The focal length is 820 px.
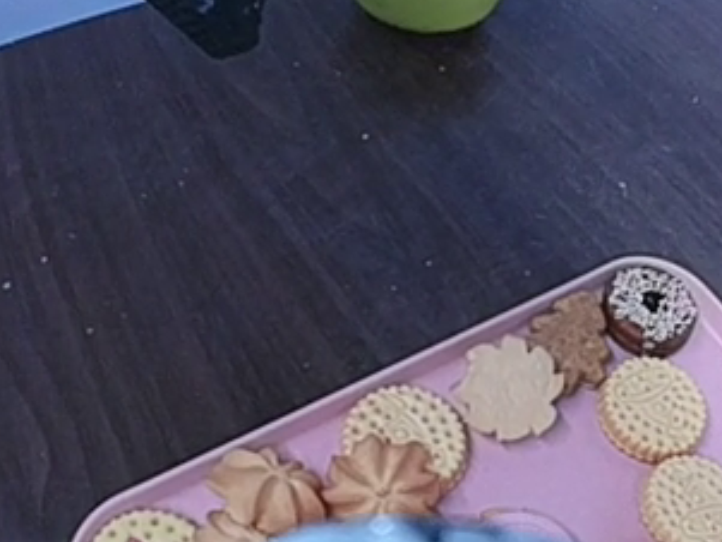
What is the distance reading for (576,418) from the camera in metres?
0.324

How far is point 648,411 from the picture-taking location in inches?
12.47

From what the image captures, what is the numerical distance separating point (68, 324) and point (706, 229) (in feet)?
1.058

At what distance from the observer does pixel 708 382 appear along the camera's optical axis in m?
0.339

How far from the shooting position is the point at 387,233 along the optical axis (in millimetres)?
389

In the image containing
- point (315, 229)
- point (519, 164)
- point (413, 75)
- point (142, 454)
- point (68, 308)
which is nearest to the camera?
point (142, 454)

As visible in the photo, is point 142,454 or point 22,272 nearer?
point 142,454

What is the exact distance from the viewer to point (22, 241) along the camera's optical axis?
0.376m

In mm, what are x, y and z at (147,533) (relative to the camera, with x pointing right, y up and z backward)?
(-78, -94, -277)

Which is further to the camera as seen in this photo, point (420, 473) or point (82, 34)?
point (82, 34)

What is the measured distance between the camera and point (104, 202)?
15.50 inches

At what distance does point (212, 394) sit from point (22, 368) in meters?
0.086

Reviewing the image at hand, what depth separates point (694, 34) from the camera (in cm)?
53.4

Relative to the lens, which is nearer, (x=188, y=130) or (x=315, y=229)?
(x=315, y=229)

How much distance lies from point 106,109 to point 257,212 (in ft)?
0.401

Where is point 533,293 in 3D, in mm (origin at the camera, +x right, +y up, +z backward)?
(80, -10, -370)

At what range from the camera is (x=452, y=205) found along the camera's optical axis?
40.3cm

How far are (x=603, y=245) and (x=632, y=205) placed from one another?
0.123 ft

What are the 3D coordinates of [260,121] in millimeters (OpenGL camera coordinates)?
(-55, 82, -437)

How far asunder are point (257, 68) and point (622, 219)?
8.86 inches

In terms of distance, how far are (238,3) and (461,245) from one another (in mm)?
215

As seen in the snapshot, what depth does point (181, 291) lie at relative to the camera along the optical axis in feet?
1.181

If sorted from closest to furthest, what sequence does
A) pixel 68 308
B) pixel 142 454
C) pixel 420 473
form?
pixel 420 473, pixel 142 454, pixel 68 308
